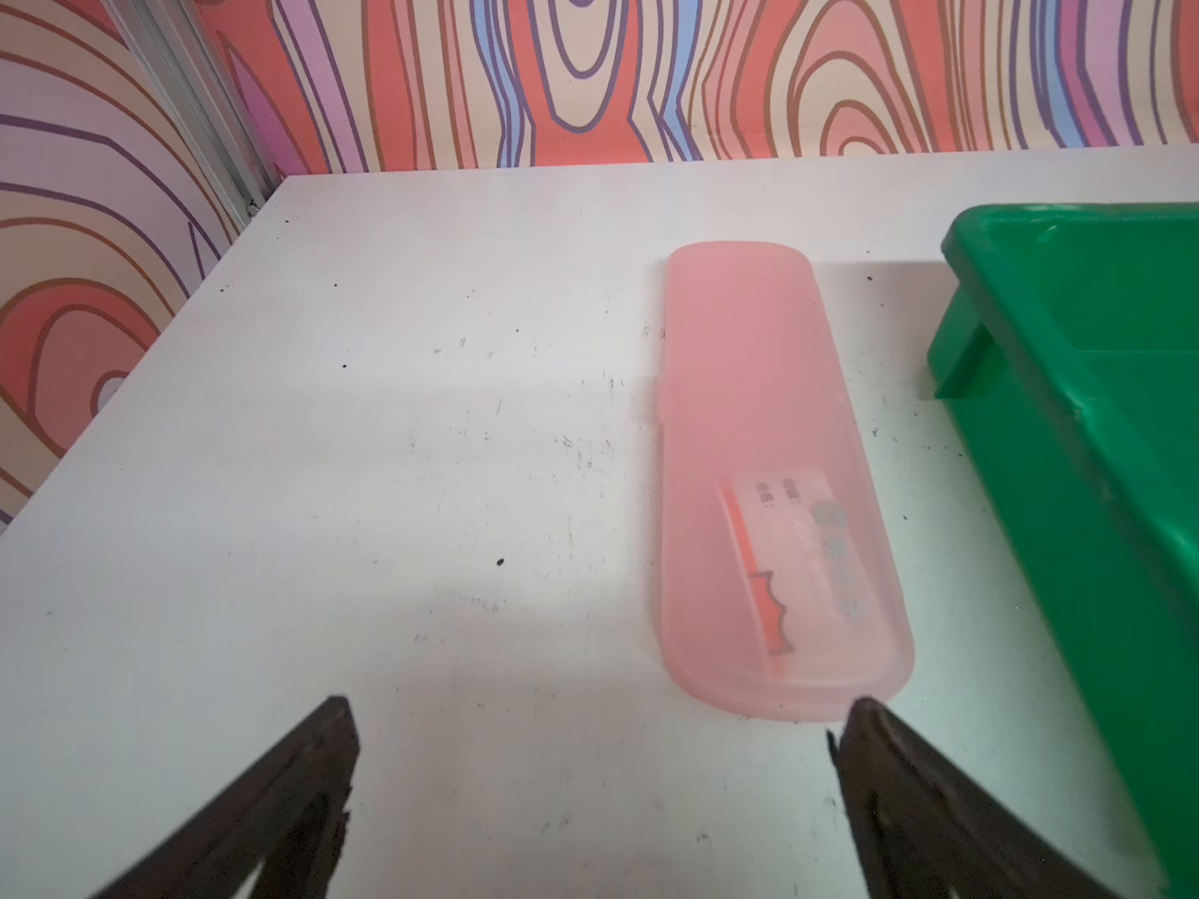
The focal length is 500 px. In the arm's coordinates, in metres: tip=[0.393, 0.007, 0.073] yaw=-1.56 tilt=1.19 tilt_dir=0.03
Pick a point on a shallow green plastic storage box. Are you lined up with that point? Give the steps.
Shallow green plastic storage box: pixel (1179, 538)
Going straight down, the gripper lands at: (604, 788)
Gap right in the picture ≈ 0.131 m
Gap up in the picture ≈ 0.034 m
Picture right, in the arm's axes = (cos(yaw), sin(yaw)) = (cos(-1.56), sin(-1.56)) = (0.011, -1.000)
Picture up, in the arm's axes = (-sin(yaw), cos(yaw)) = (1.000, 0.011)
Move = gap right × picture right + gap up × picture up = 0.131 × (0.011, -1.000) + 0.034 × (1.000, 0.011) = (0.035, -0.131) m
Target = tip + move = (0.393, 0.007) + (0.035, -0.131) = (0.428, -0.124) m
Distance to move = √(0.035² + (-0.131)²) = 0.136 m
Lined up (within 0.02 m)? 0.136 ≥ 0.02, so no
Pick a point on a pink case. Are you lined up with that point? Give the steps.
Pink case: pixel (784, 634)
Going straight down, the gripper lands at: (604, 788)
Gap right in the picture ≈ 0.054 m
Gap up in the picture ≈ 0.032 m
Picture right, in the arm's axes = (cos(yaw), sin(yaw)) = (cos(-1.56), sin(-1.56)) = (0.011, -1.000)
Picture up, in the arm's axes = (-sin(yaw), cos(yaw)) = (1.000, 0.011)
Move = gap right × picture right + gap up × picture up = 0.054 × (0.011, -1.000) + 0.032 × (1.000, 0.011) = (0.033, -0.054) m
Target = tip + move = (0.393, 0.007) + (0.033, -0.054) = (0.426, -0.047) m
Distance to move = √(0.033² + (-0.054)²) = 0.063 m
Lined up (within 0.02 m)? 0.063 ≥ 0.02, so no
